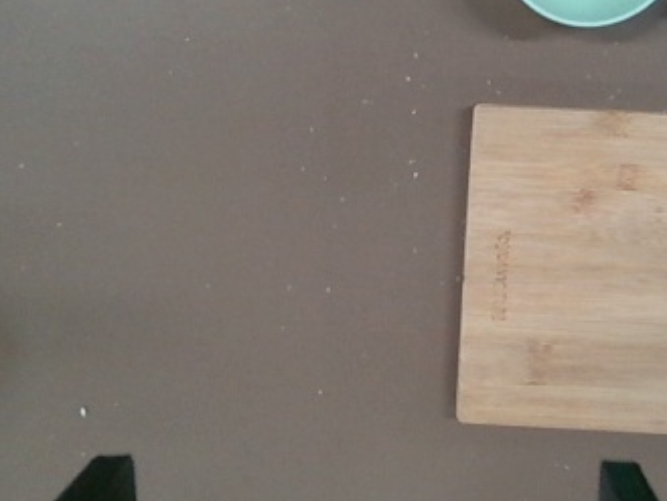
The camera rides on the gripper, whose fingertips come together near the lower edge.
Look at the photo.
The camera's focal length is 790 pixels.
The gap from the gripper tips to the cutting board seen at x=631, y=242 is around 422 millimeters.
